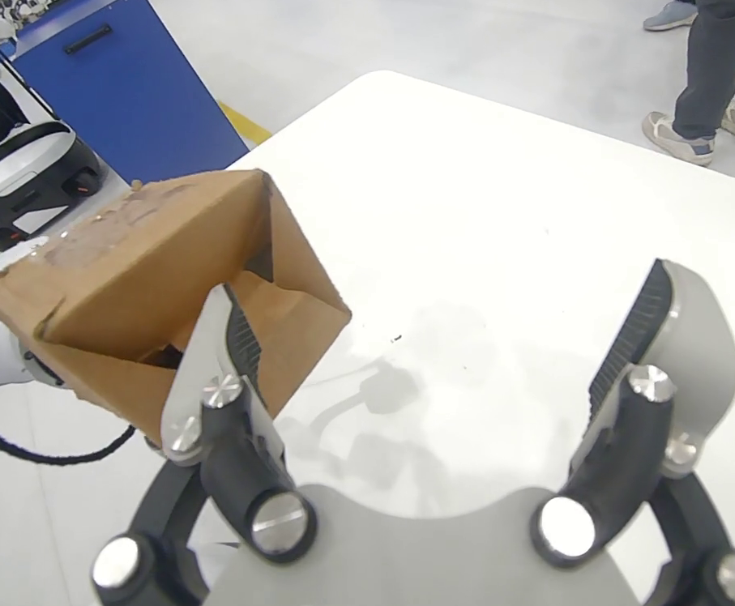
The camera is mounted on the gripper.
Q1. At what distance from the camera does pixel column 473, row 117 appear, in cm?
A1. 57.1 cm

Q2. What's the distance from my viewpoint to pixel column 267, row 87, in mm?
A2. 2506 mm

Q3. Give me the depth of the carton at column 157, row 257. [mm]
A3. 114 mm

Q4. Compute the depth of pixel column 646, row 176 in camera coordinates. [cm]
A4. 41.5 cm

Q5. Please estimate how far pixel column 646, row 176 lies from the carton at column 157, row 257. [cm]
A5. 51.6 cm

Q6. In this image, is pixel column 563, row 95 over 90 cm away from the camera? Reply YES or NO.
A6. YES

